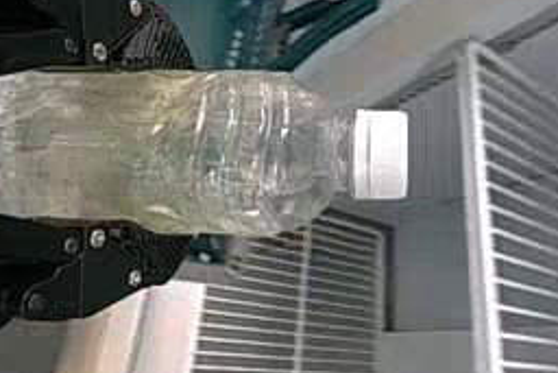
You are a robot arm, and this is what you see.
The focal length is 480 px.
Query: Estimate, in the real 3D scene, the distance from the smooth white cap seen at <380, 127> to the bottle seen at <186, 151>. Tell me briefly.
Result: Just about 5.9cm.
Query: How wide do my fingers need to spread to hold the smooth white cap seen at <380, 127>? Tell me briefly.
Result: Somewhere near 1.7cm.
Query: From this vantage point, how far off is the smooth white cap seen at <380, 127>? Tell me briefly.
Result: Somewhere near 14.9cm.
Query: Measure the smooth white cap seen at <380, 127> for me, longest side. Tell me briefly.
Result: I'd guess 2.7cm.
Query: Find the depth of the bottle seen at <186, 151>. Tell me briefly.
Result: That's 13.7cm.
